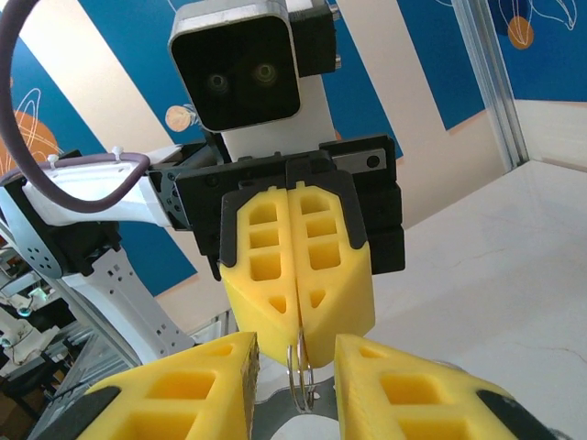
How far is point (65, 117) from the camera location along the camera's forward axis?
0.683 m

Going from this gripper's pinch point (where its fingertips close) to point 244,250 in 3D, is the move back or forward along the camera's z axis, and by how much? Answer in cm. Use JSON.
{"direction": "forward", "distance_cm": 3.0}

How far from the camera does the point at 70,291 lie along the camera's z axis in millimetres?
725

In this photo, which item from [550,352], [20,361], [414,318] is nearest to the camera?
[550,352]

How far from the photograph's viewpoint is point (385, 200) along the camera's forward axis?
0.171 m

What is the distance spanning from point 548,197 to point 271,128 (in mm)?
675

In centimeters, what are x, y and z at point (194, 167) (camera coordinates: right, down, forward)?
(-7.1, -3.9, 26.4)

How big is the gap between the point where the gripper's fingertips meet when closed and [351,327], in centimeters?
2.7

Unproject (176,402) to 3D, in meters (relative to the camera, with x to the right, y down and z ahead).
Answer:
(-0.019, 0.030, 0.059)

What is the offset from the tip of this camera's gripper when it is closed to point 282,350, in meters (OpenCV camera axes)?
(-0.004, 0.005, 0.012)

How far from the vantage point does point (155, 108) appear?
2.289ft

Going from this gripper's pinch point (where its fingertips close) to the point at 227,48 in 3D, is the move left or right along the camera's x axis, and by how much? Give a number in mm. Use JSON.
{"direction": "left", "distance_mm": 23}

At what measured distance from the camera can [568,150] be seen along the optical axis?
688mm

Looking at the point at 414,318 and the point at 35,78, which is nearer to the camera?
the point at 414,318

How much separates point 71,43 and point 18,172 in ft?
1.328

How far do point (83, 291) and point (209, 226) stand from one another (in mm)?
355

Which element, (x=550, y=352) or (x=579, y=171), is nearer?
(x=550, y=352)

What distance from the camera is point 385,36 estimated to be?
71.0 centimetres

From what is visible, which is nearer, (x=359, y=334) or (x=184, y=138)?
(x=359, y=334)

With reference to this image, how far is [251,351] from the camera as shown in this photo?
0.083 meters

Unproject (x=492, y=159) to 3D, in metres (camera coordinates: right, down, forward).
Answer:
(0.465, -0.140, 0.831)

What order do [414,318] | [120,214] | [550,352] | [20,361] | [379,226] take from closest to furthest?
[379,226] < [120,214] < [550,352] < [414,318] < [20,361]

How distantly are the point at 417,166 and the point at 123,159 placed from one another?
65.8cm

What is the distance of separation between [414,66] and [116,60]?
581 millimetres

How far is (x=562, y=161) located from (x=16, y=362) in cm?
160.0

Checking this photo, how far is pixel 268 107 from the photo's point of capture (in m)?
0.145

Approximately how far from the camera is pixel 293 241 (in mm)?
124
